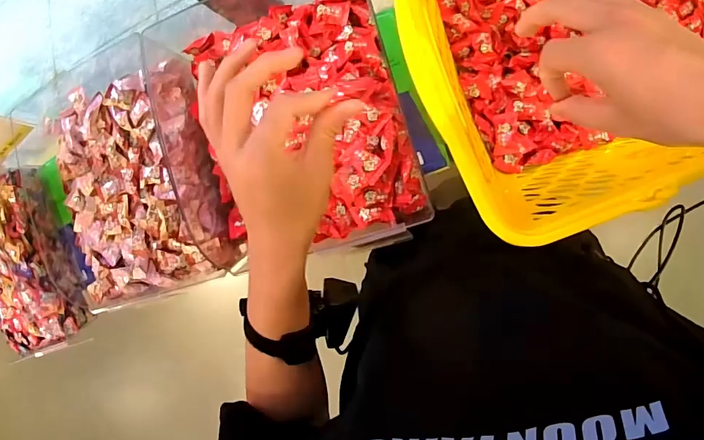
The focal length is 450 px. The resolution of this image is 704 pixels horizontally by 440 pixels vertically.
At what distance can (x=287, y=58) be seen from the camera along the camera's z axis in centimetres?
27.9

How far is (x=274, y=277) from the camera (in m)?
0.331

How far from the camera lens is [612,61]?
0.649ft

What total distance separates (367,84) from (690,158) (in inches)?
12.84

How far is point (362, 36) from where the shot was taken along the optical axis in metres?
0.466

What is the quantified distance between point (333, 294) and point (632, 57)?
315 millimetres

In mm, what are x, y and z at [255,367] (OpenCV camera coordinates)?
(-96, 140, 408)

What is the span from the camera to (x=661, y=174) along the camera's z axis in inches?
11.58

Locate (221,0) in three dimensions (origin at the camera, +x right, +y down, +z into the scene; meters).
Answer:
(-0.165, -0.248, 0.472)

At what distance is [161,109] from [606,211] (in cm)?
49.2

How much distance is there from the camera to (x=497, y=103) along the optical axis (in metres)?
0.468

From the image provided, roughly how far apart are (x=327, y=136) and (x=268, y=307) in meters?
0.143

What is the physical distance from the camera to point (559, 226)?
306 millimetres

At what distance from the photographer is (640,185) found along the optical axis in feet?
0.971

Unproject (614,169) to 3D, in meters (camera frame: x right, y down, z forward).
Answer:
(0.232, -0.041, 0.348)

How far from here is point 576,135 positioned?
434mm
